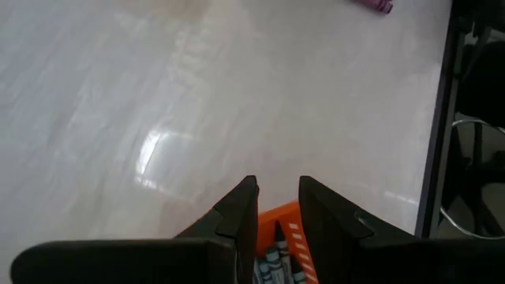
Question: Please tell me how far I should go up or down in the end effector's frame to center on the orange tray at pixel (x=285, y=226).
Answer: 5.2 cm down

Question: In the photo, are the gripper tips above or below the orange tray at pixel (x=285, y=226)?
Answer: Above

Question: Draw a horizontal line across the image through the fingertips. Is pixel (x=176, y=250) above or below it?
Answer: Below

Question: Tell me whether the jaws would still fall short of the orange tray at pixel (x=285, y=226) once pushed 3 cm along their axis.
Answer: Yes

